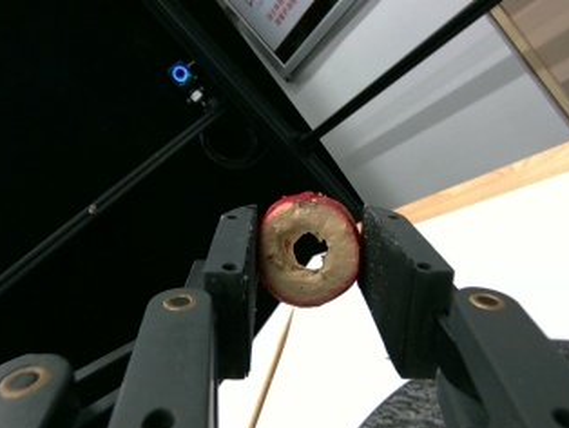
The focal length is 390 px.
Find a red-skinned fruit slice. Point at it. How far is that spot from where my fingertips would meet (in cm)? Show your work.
Where the fingertips would meet: pixel (309, 247), depth ≈ 11.2 cm
Red-skinned fruit slice: pixel (307, 213), depth ≈ 10.5 cm
Forward = object depth - fingertip depth = 10.5 - 11.2 = -0.7 cm
Right of the fingertips ≈ -0.1 cm
Down from the fingertips ≈ -1.0 cm
Straight-line distance = sqrt(forward^2 + right^2 + down^2) = sqrt((-0.7)^2 + (-0.1)^2 + (-1.0)^2) = 1.2 cm
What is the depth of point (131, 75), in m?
1.376
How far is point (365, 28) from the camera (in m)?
1.361
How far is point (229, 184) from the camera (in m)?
1.484
